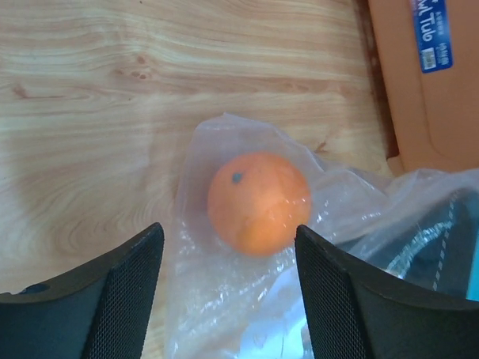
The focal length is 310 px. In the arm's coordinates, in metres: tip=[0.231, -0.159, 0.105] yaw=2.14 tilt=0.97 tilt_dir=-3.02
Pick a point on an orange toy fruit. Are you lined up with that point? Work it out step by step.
Orange toy fruit: at (260, 201)
Spot straight below the gripper: (160, 216)
Gap right in the image: about 0.045 m
Gap up in the image: about 0.013 m
Image right, in the arm's axes = (cos(yaw), sin(yaw)) = (cos(2.14), sin(2.14)) = (-0.539, 0.842)
Image up, in the arm's axes = (-sin(yaw), cos(yaw)) = (-0.842, -0.539)
Move = gap right * image right + gap up * image up = 0.045 * (-0.539, 0.842) + 0.013 * (-0.842, -0.539) = (-0.035, 0.031) m
New position = tip + move = (0.231, -0.159) + (-0.035, 0.031) = (0.196, -0.128) m
Length of the move = sqrt((-0.035)^2 + 0.031^2) = 0.047 m
Lined up (within 0.02 m)? 0.047 >= 0.02, so no
